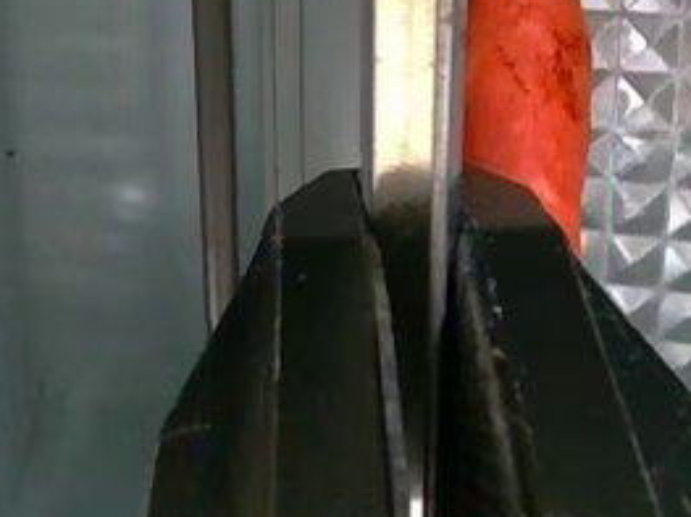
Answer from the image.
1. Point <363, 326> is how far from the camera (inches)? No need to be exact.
~3 in
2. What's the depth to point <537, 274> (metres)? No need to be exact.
~0.07 m
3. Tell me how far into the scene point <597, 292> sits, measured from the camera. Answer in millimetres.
~74 mm
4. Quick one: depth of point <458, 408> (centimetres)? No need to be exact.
~7 cm
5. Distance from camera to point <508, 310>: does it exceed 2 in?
yep
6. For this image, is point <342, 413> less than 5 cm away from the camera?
nope
